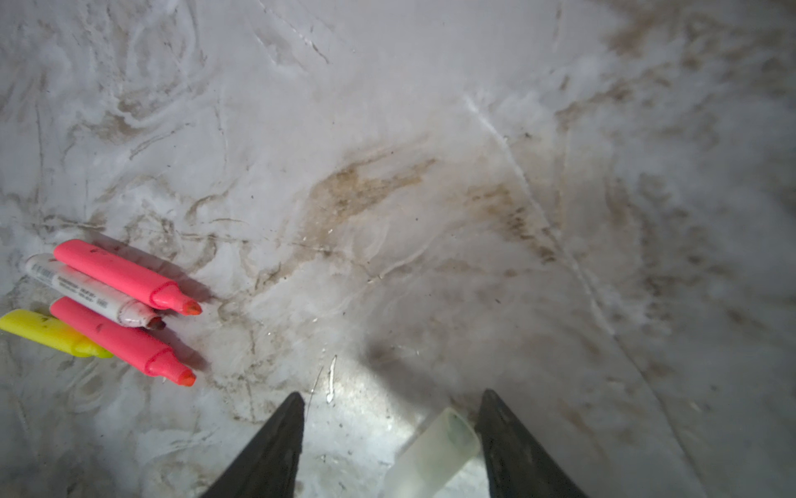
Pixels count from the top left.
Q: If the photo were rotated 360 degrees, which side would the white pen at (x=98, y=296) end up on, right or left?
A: left
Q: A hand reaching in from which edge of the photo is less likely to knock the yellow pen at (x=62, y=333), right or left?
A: right
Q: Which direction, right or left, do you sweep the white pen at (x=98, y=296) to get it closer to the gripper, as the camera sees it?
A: right
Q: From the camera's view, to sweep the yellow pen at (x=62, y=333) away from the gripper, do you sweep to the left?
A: yes
